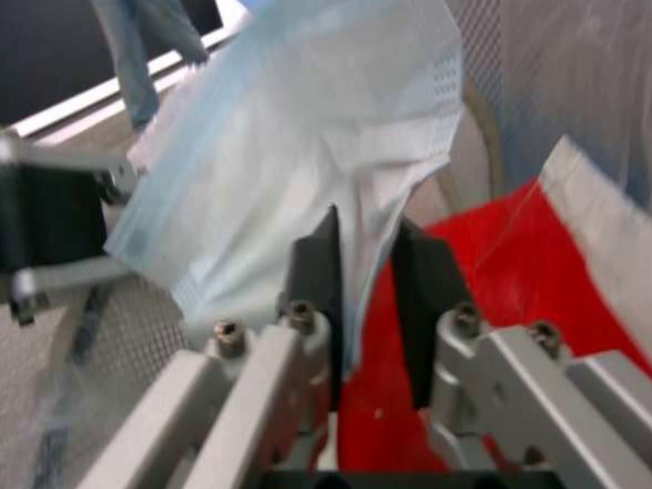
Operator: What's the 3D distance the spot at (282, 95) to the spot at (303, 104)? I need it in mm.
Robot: They're about 9 mm apart.
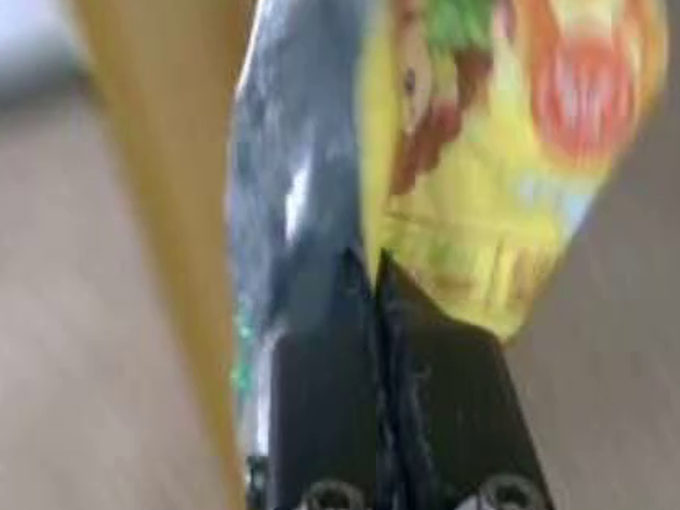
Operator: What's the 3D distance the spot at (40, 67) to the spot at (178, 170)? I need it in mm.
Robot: They're about 773 mm apart.
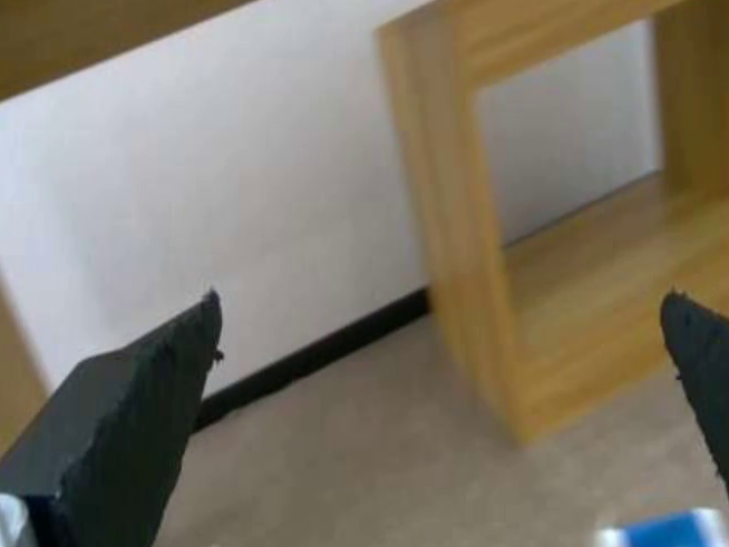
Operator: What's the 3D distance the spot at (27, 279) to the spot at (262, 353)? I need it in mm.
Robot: They're about 447 mm apart.
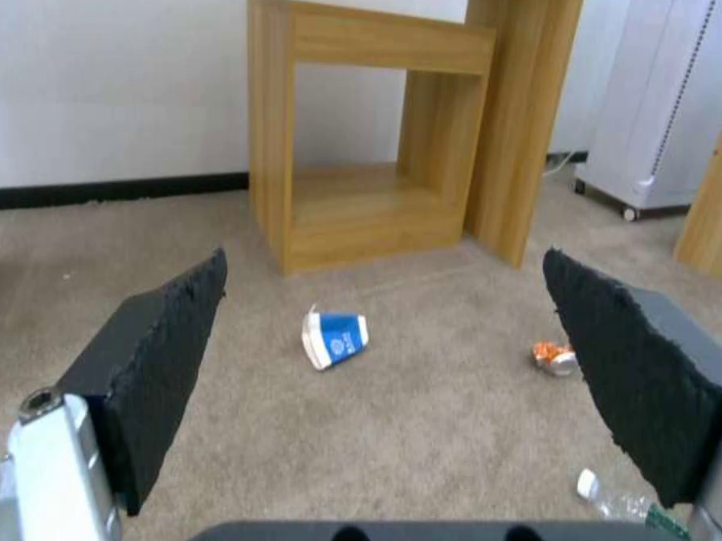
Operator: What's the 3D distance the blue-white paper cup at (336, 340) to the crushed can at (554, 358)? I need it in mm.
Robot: They're about 439 mm apart.
